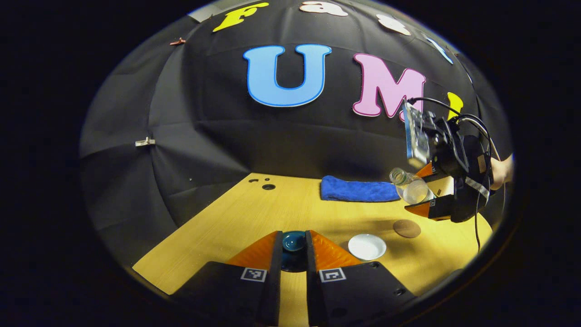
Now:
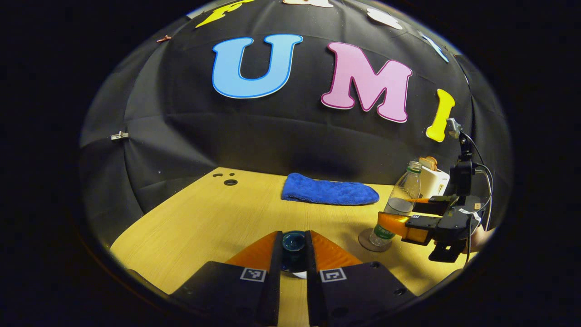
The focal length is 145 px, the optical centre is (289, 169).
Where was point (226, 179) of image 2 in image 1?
[263, 184]
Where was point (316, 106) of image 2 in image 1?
[348, 114]
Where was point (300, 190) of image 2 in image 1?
[337, 191]
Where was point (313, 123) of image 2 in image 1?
[346, 130]
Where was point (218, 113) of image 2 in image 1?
[254, 120]
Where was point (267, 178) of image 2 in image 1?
[302, 182]
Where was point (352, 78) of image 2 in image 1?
[377, 87]
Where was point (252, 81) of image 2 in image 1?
[290, 90]
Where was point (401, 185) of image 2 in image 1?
moved
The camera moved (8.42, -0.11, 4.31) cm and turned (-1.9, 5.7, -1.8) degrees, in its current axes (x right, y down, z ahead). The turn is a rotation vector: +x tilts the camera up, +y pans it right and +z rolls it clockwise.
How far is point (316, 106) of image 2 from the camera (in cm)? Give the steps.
Same point in image 1: (348, 114)
Lens distortion: too large to triangulate
Depth ≈ 43.3 cm
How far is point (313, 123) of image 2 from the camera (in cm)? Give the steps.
Same point in image 1: (346, 130)
Lens distortion: too large to triangulate
Depth ≈ 46.5 cm
